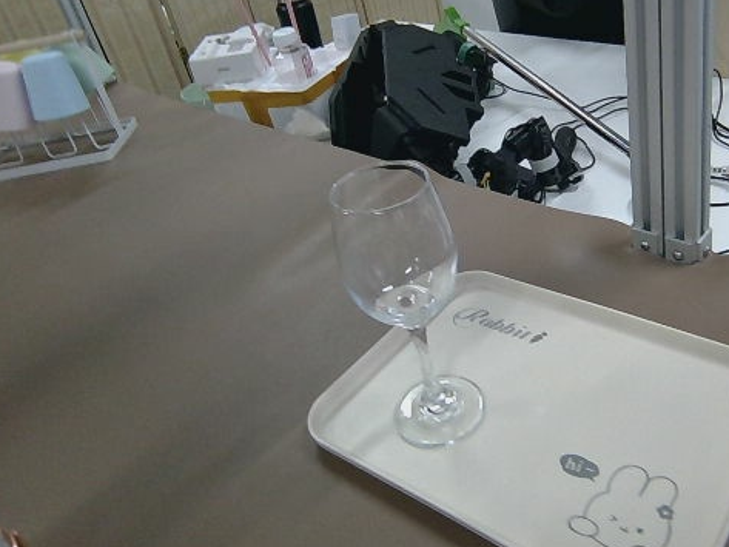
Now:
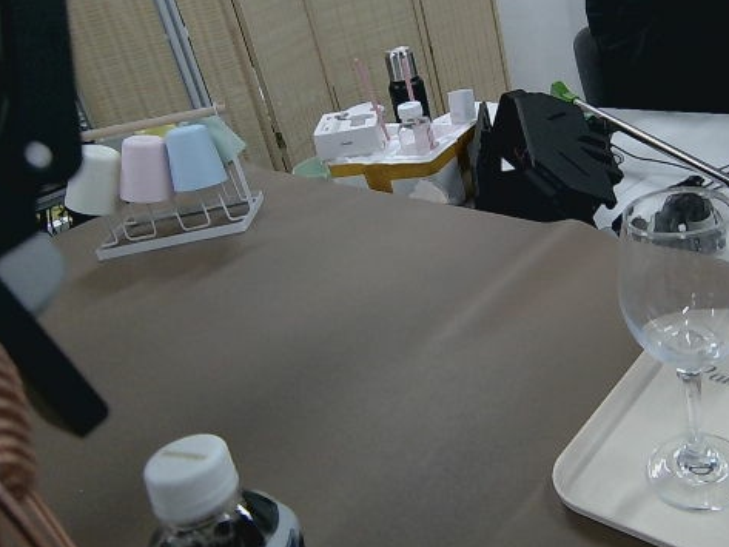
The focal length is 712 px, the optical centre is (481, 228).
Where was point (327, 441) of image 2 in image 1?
[131, 377]
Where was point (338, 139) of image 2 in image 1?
[215, 65]
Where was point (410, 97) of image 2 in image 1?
[292, 22]
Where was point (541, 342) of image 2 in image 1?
hidden
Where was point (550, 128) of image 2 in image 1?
[414, 63]
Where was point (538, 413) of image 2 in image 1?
[323, 354]
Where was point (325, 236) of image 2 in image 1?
[185, 168]
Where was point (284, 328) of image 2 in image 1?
[121, 264]
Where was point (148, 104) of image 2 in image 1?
[41, 15]
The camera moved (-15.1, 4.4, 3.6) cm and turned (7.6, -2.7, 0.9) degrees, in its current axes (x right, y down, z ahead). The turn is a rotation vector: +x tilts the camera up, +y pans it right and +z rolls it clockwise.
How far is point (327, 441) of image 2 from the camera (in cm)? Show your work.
In image 1: (131, 377)
Lens distortion: small
Without the rotation = (131, 377) rotated by (-7.6, 2.7, -0.9) degrees = (163, 480)
Disparity in x = 163 - 327 = -164 px
Pixels from centre = 163 - 481 = -318 px
Depth = (focal length · move right - pixels from centre · move ahead) / disparity = (712 · (-15.1) - (-318) · 3.6) / (-164) = (-10751.2 - (-1144.8)) / (-164) = -9606.4 / (-164) = 58.6 cm
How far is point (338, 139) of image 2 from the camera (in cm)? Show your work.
In image 1: (215, 65)
Lens distortion: small
Without the rotation = (215, 65) rotated by (-7.6, 2.7, -0.9) degrees = (256, 168)
Disparity in x = 256 - 338 = -82 px
Pixels from centre = 256 - 481 = -225 px
Depth = (focal length · move right - pixels from centre · move ahead) / disparity = (712 · (-15.1) - (-225) · 3.6) / (-82) = (-10751.2 - (-810)) / (-82) = -9941.2 / (-82) = 121.2 cm
